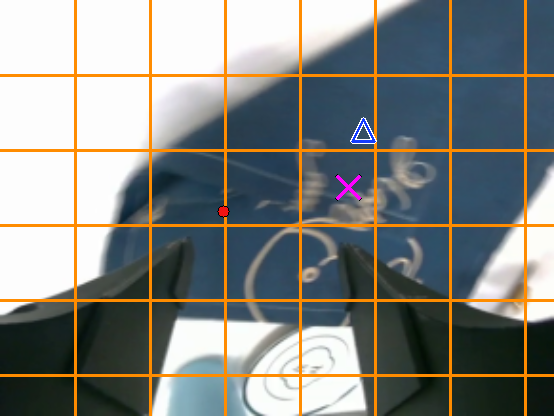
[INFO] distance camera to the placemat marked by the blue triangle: 292 millimeters
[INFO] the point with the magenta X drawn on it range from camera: 315 millimeters
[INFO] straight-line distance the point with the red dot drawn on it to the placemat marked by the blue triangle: 138 millimeters
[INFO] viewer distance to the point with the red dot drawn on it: 287 millimeters
